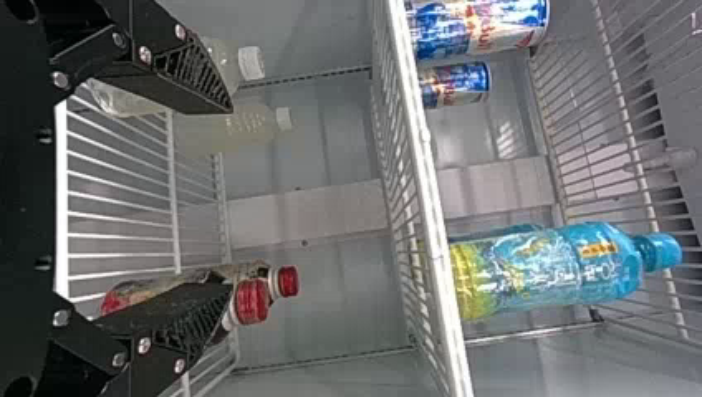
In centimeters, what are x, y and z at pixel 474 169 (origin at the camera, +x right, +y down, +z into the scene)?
(19.8, -4.6, 60.5)

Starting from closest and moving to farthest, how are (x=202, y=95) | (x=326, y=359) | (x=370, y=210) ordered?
(x=202, y=95) < (x=326, y=359) < (x=370, y=210)

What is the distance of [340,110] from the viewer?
642 millimetres

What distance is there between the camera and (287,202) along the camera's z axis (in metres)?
0.608

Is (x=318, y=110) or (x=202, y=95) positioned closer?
(x=202, y=95)

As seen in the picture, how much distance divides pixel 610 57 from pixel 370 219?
1.290 ft

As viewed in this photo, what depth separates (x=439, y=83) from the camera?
454mm

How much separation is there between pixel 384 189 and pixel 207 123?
0.289m

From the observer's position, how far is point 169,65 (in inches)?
5.46

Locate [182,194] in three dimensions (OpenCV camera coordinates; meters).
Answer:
(-0.292, -0.004, 0.602)

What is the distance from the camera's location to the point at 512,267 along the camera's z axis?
0.938 feet

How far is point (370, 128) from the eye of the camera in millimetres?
639

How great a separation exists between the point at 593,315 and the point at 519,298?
37.5 cm

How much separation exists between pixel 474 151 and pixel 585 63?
0.671 ft

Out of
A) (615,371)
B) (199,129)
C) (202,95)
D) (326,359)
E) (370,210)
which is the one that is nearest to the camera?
(202,95)

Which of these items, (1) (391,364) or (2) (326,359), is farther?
(2) (326,359)

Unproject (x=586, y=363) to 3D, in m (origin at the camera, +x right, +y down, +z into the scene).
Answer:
(0.260, 0.188, 0.402)

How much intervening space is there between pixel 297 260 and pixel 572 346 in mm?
421

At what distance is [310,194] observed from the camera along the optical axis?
23.96 inches

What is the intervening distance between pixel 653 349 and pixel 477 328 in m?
0.218

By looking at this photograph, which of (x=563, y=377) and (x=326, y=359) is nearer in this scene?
(x=563, y=377)

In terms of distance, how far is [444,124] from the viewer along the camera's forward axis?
0.641 meters

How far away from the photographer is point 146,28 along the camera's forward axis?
12.7cm
